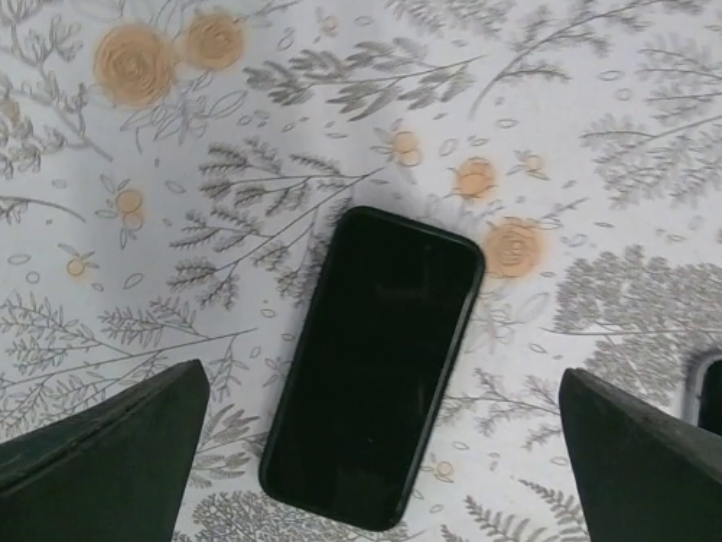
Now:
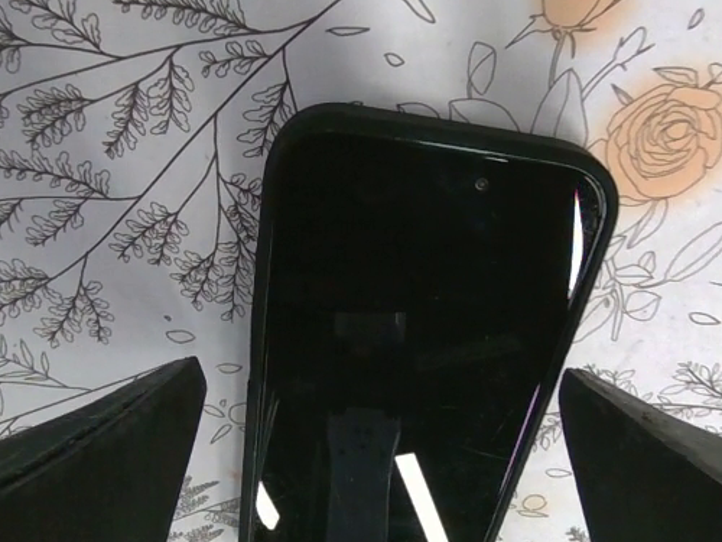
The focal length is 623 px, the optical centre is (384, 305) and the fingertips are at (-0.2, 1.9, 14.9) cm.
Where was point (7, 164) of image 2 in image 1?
[221, 212]
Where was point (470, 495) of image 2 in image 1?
[399, 457]
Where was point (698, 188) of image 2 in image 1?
[527, 274]
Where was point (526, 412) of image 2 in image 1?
[434, 396]
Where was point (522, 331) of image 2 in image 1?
[440, 340]
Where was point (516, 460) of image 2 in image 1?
[427, 432]
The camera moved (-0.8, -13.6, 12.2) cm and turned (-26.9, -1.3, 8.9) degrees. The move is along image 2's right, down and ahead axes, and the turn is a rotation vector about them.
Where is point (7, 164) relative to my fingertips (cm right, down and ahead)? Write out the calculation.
Match in image 1: (221, 212)
Lens distortion: small
Without the rotation = (221, 212) rotated by (26.9, 1.3, -8.9) degrees = (165, -100)
Disparity in y = -100 − 164 = -264 px
Pixels from centre = -100 − 305 = -405 px
Depth = (focal length × move down − pixels from centre × move ahead) ÷ disparity = (623 × (-13.6) − (-405) × 12.2) ÷ (-264) = (-8472.8 − (-4941)) ÷ (-264) = -3531.8 ÷ (-264) = 13.4 cm
Right of the camera = (x − centre x) × depth ÷ focal length = (7 − 384) × 13.4 ÷ 623 = -8.1 cm
Down from the camera = (y − centre y) × depth ÷ focal length = (164 − 305) × 13.4 ÷ 623 = -3.0 cm
From the fingertips = (right, down, depth) − fingertips = (-8.1, -3.0, 13.4) − (-0.2, 1.9, 14.9) = (-7.9, -4.9, -1.5) cm
Between the fingers? no
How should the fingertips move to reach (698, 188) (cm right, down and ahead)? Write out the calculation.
Match in image 1: (527, 274)
Lens distortion: small
Without the rotation = (527, 274) rotated by (26.9, 1.3, -8.9) degrees = (533, -80)
Disparity in y = -80 − 188 = -268 px
Pixels from centre = -80 − 305 = -385 px
Depth = (focal length × move down − pixels from centre × move ahead) ÷ disparity = (623 × (-13.6) − (-385) × 12.2) ÷ (-268) = (-8472.8 − (-4697)) ÷ (-268) = -3775.8 ÷ (-268) = 14.1 cm
Right of the camera = (x − centre x) × depth ÷ focal length = (698 − 384) × 14.1 ÷ 623 = 7.1 cm
Down from the camera = (y − centre y) × depth ÷ focal length = (188 − 305) × 14.1 ÷ 623 = -2.6 cm
From the fingertips = (right, down, depth) − fingertips = (7.1, -2.6, 14.1) − (-0.2, 1.9, 14.9) = (7.3, -4.5, -0.8) cm
Between the fingers? no
